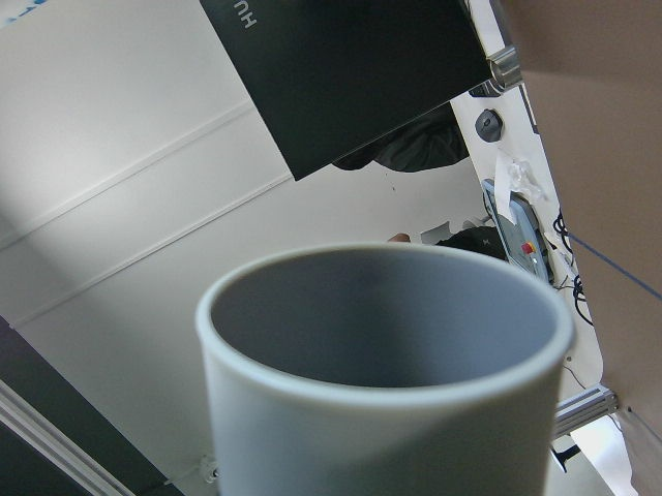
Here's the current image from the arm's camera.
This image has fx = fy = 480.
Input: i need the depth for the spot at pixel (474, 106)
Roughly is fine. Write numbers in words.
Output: one hundred twenty-one centimetres
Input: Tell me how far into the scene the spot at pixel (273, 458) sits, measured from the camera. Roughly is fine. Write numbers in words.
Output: nine centimetres
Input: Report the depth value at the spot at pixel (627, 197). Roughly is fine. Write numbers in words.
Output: fifty-seven centimetres
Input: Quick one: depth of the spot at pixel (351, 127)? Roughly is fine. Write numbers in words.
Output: sixty-seven centimetres
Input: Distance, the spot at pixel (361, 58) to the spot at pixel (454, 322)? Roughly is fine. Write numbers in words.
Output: sixty centimetres
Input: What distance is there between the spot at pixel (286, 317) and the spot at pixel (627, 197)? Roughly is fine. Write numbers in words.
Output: fifty-eight centimetres
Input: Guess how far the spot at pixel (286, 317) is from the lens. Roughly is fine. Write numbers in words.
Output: fourteen centimetres
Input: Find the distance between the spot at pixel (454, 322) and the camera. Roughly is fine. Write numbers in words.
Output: fourteen centimetres
